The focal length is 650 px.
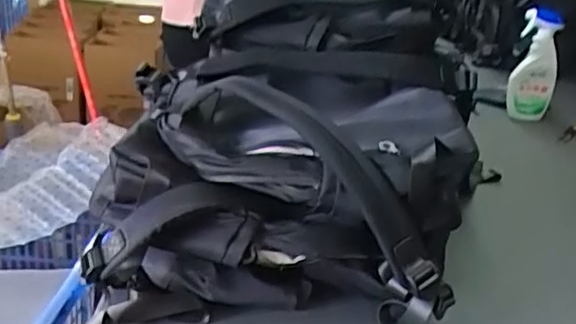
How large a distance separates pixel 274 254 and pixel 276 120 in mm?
146

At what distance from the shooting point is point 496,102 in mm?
1568

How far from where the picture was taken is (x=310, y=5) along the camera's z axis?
36.24 inches

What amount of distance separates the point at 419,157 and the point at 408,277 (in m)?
0.123

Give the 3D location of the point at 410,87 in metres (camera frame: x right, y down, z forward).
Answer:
(0.167, -0.102, 0.883)

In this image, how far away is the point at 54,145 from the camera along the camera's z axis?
2291 mm

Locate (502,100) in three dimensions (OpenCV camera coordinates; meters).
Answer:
(0.532, -0.153, 1.606)

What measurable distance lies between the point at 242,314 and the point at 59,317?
0.804m

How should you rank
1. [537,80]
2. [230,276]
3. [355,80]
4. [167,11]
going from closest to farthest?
[230,276] → [355,80] → [537,80] → [167,11]

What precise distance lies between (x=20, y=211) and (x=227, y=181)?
144.4 centimetres

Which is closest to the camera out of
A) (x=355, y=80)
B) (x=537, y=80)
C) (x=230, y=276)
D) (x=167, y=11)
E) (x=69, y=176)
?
(x=230, y=276)

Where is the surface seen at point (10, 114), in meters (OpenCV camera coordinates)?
(-1.117, -0.189, 2.668)

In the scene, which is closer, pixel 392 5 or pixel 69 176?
pixel 392 5

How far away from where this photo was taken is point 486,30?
6.307ft

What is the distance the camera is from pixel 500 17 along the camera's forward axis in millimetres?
1872

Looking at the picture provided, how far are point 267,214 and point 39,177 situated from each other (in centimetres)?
163.6

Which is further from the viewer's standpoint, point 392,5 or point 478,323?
point 392,5

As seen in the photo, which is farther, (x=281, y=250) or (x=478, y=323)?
(x=478, y=323)

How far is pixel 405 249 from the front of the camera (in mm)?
653

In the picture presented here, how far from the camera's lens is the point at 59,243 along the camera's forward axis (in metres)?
2.341

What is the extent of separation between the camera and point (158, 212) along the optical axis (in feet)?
2.244

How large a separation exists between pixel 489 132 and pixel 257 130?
0.866 m

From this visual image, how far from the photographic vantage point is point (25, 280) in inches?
99.63
